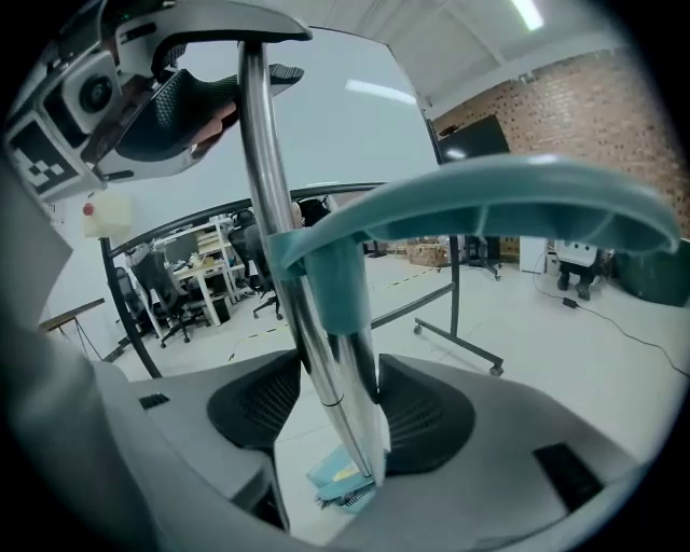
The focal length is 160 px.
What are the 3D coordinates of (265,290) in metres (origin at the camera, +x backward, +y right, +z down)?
(-1.594, -0.756, 0.158)

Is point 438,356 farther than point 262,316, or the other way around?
point 262,316

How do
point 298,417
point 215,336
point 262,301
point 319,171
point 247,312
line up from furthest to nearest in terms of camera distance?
point 262,301 > point 247,312 > point 215,336 > point 298,417 > point 319,171

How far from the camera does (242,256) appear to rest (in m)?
1.584

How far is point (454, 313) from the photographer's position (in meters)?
0.697

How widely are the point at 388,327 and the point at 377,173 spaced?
1.004 meters

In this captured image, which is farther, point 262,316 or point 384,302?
point 262,316

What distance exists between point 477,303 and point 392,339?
825 mm

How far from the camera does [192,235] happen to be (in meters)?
2.150

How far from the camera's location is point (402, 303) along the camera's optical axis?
4.758 ft

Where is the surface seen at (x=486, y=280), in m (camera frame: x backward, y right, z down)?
(-1.405, 1.595, 0.060)

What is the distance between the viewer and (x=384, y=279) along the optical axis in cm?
221.8

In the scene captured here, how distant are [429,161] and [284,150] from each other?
0.546 m

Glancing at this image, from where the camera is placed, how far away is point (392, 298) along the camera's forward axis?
160.1cm

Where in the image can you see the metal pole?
(323, 377)

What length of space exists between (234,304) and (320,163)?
109.33 inches

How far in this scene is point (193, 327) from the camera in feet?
5.752

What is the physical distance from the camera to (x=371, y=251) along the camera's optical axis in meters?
4.703
